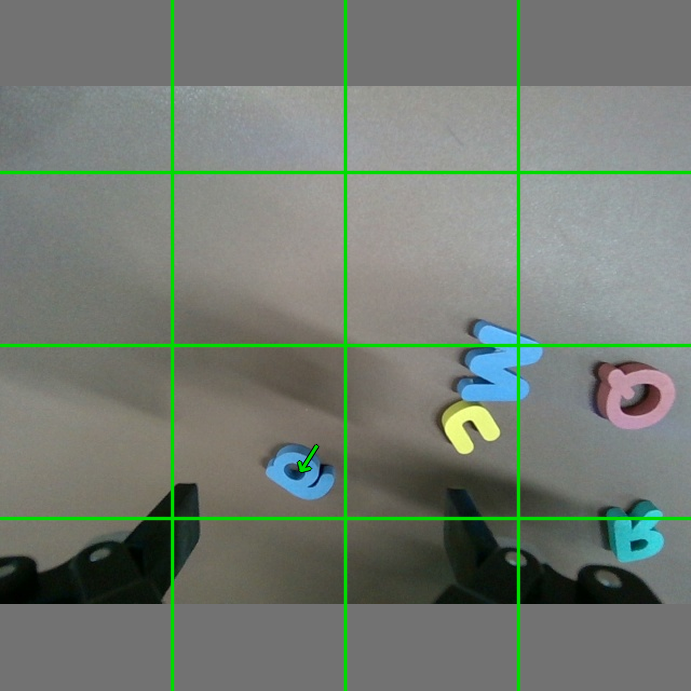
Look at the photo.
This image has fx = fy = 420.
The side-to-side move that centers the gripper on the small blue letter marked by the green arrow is 1.5 centimetres left.
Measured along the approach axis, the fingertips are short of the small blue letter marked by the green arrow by 5.7 centimetres.
